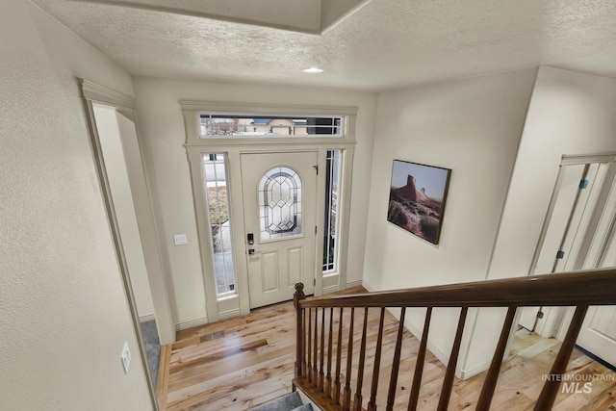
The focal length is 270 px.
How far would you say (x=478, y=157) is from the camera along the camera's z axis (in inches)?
82.7

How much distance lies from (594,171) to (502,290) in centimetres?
274

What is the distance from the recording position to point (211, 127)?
261 centimetres

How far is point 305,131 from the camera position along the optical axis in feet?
9.77

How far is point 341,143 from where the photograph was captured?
3102mm

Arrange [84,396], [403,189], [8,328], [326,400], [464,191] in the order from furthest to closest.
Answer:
[403,189], [464,191], [326,400], [84,396], [8,328]

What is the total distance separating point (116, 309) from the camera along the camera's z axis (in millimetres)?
1343

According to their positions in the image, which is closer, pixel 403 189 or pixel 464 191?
pixel 464 191

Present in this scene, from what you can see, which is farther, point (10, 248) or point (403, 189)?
point (403, 189)

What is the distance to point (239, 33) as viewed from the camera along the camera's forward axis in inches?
46.4

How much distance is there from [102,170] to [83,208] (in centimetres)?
28

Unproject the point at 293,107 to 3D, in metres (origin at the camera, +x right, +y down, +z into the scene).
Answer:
(-0.15, -1.00, 2.75)

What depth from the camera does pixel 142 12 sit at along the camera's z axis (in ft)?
3.22

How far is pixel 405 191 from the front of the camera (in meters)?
2.81

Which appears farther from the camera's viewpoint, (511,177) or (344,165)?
(344,165)

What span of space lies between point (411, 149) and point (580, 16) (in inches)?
70.4

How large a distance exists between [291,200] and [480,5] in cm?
244

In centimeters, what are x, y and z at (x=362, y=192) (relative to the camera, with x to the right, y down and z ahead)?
(69, -16, 341)

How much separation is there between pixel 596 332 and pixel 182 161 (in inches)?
167

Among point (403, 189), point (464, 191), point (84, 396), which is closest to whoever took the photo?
point (84, 396)

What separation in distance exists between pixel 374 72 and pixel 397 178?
125 cm

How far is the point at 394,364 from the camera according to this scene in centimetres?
100

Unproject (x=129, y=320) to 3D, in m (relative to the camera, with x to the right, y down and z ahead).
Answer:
(-0.99, 0.64, 1.51)
